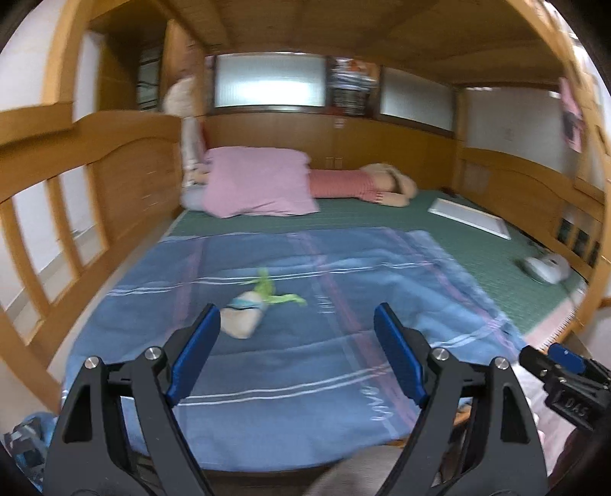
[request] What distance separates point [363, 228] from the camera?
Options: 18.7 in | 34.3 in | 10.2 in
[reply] 34.3 in
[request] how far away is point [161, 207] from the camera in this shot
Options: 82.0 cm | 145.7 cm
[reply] 82.0 cm
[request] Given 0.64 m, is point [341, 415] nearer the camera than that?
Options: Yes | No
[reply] Yes
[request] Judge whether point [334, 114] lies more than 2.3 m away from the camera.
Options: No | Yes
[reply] No
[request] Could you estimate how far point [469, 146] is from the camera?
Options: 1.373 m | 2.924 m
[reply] 1.373 m
